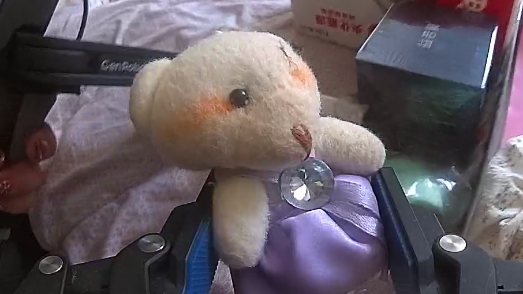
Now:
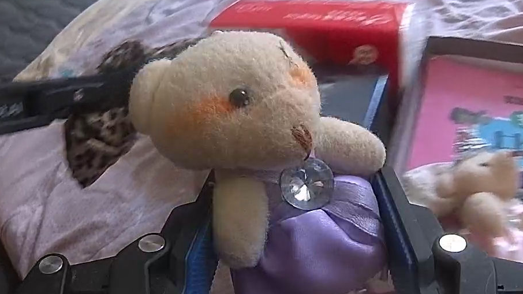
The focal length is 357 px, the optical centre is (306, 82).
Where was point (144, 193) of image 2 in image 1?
hidden
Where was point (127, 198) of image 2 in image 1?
hidden
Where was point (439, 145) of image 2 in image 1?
out of view
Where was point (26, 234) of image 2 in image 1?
hidden
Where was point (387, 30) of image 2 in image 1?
out of view
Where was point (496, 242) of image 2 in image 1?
out of view
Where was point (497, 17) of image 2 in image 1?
out of view
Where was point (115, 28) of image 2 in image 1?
out of view
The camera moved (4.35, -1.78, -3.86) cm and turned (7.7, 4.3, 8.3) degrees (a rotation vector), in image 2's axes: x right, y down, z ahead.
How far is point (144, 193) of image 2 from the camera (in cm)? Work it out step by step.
In image 1: hidden, so can't triangulate
Estimated depth ≈ 27.1 cm
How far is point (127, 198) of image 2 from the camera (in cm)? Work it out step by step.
In image 1: hidden, so can't triangulate
Estimated depth ≈ 26.7 cm
